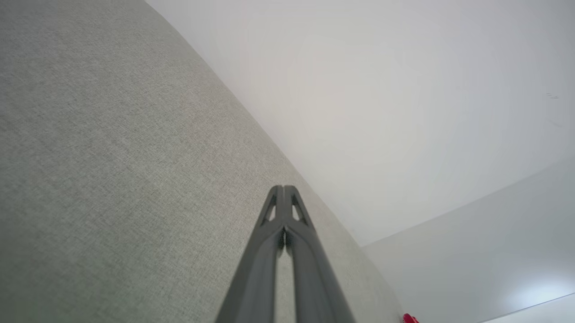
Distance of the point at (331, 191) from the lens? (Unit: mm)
747 mm
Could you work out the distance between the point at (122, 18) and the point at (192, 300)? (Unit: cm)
37 cm
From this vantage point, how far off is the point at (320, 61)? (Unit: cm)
55 cm
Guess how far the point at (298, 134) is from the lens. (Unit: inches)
26 in
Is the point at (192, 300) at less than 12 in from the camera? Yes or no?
yes
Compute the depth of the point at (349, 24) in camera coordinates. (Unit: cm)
49 cm
